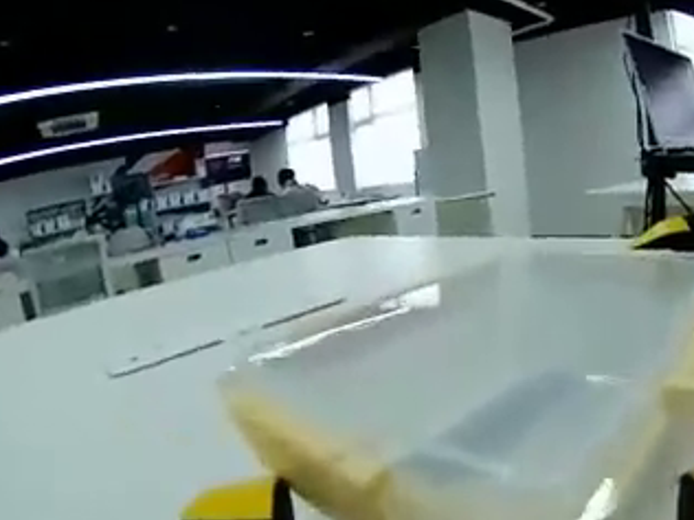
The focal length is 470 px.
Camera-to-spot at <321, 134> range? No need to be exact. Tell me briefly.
Roughly 6.1m from the viewpoint.
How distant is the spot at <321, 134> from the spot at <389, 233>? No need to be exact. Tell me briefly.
I get 3.4m.
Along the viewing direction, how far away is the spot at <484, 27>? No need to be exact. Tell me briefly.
Its depth is about 4.1m.
